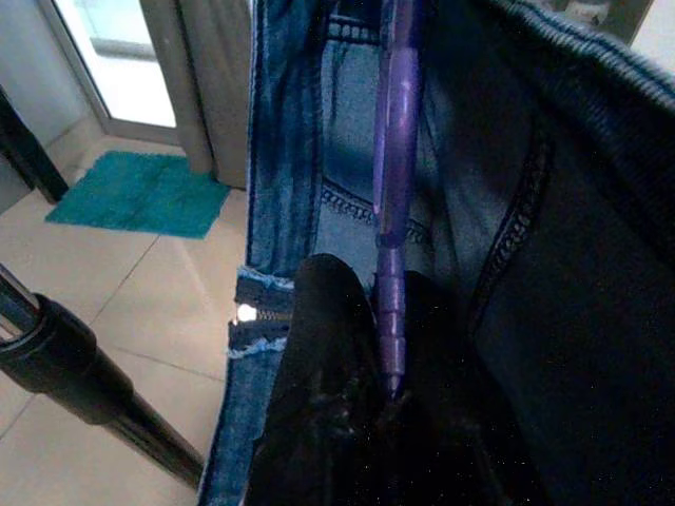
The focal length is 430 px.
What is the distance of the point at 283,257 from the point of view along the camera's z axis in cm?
19.0

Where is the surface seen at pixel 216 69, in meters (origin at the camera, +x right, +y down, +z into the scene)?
(-0.255, -0.376, 0.882)

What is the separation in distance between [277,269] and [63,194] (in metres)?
1.332

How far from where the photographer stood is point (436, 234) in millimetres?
150

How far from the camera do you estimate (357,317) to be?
70 mm

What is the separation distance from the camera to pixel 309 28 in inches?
6.08

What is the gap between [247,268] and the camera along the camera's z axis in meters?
0.190

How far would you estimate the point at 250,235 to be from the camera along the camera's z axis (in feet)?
0.611

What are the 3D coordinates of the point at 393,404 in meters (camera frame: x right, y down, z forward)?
(0.008, 0.023, 0.063)

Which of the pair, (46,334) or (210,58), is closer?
(46,334)

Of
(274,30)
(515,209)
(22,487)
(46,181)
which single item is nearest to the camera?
(515,209)

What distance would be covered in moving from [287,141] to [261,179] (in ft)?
0.063

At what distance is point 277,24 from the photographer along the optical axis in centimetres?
14.9

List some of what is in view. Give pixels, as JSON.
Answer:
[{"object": "purple hanger", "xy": [392, 210]}]

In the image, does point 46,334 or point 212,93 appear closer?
point 46,334

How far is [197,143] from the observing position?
3.452ft

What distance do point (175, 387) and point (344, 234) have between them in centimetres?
82.0

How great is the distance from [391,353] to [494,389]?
1.6cm
